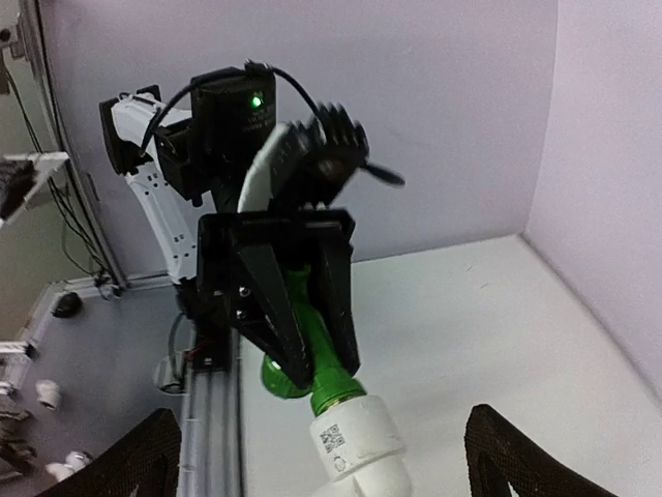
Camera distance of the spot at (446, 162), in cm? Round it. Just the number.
75
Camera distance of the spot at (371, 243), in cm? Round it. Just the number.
83
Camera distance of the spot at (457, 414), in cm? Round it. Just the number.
49
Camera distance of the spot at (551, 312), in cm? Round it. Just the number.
63
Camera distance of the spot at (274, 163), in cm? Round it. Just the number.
17
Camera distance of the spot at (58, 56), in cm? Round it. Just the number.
47
